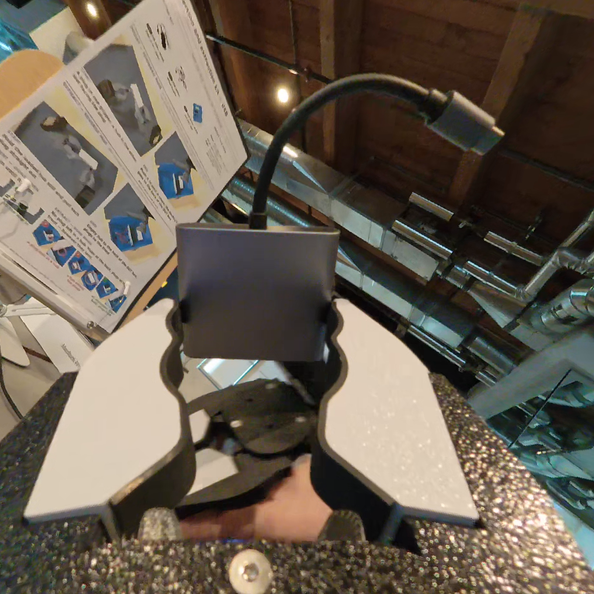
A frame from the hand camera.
The surface at column 26, row 483 sits 0.06 m from the camera.
Comparing the surface at column 225, row 50 with the surface at column 590, row 343, the object at greater depth is the surface at column 225, row 50.
Measured from the camera, the surface at column 51, row 261 is 0.43 m away.
The actual distance between the surface at column 225, row 50 and the surface at column 590, row 343 is close to 3.79 m.
From where the picture was taken, the surface at column 480, row 269 is about 2.77 m away.
The surface at column 463, row 60 appears at a camera distance of 2.55 m.
The actual distance between the surface at column 463, row 60 and the surface at column 51, row 261 is close to 2.89 m.
The surface at column 2, row 452 appears at a camera distance of 0.06 m.
